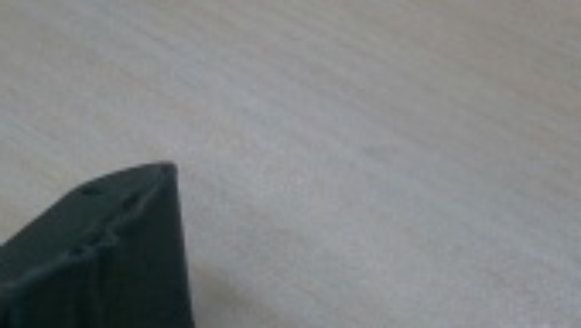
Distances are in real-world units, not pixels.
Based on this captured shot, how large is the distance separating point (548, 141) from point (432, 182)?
0.064 feet

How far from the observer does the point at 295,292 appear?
108 millimetres

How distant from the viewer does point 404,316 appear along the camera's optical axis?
104 millimetres

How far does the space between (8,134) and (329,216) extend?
54 millimetres

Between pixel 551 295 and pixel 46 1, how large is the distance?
0.327ft

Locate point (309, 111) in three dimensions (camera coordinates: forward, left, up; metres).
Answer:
(0.121, -0.004, 0.009)

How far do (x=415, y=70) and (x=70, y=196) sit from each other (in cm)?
6.1

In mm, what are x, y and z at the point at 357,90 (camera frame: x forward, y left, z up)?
(121, -11, 12)

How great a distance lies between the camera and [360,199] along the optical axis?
0.113m

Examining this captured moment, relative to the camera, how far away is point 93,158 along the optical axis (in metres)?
0.124

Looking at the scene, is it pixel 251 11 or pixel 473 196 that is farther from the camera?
pixel 251 11

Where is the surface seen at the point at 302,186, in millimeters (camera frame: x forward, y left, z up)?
(116, -2, -3)

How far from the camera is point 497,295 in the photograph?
0.103m

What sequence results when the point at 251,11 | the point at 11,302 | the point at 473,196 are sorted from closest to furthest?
the point at 11,302
the point at 473,196
the point at 251,11

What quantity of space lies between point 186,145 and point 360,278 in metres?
0.036

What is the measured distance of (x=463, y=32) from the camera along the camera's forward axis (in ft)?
0.404

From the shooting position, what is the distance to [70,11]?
13.8 centimetres

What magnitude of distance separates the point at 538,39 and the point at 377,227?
0.043 m

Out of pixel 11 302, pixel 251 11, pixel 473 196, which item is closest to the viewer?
pixel 11 302

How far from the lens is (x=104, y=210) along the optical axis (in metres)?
0.078

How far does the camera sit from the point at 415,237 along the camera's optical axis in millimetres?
109

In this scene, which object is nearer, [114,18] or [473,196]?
[473,196]
